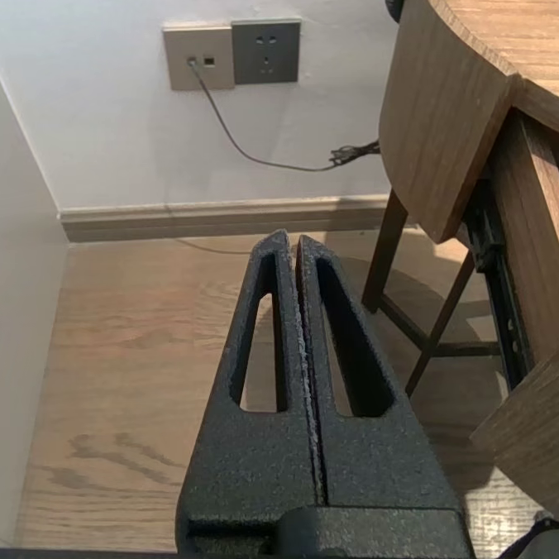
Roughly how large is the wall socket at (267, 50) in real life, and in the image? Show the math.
Real size ≈ 8.2 cm
Endpoints: (232, 52), (298, 50)
Size in pixels = sqrt((298 - 232)^2 + (52 - 50)^2) = 66 px
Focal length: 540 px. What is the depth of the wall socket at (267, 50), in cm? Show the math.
Depth = focal length * real size / size in pixels = 540 * 8.2 / 66 = 67.1 cm
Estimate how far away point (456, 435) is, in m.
0.710
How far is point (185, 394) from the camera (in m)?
0.751
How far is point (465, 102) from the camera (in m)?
0.329
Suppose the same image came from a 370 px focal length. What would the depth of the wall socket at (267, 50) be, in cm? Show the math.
Depth = focal length * real size / size in pixels = 370 * 8.2 / 66 = 46.0 cm
